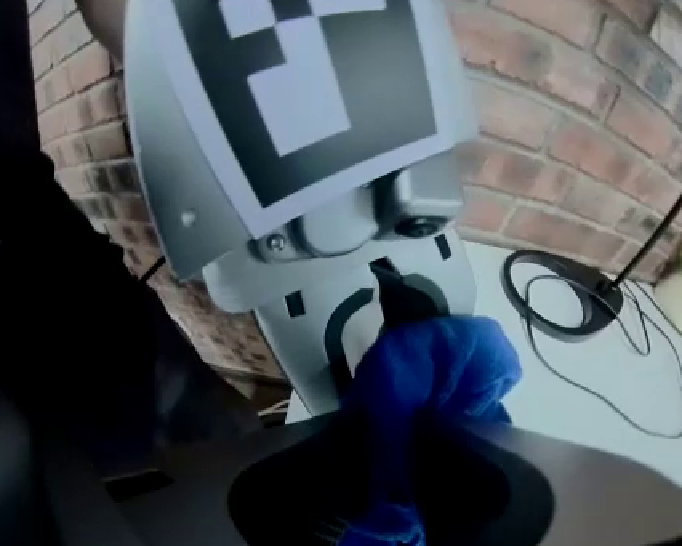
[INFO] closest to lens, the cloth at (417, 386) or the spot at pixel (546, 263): cloth at (417, 386)
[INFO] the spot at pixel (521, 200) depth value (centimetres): 24.1
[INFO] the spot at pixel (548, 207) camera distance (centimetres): 23.3
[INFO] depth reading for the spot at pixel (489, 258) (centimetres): 27.2
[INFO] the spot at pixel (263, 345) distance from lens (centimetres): 64.1
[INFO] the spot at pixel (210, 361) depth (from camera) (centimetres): 84.3
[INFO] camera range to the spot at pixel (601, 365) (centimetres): 15.4
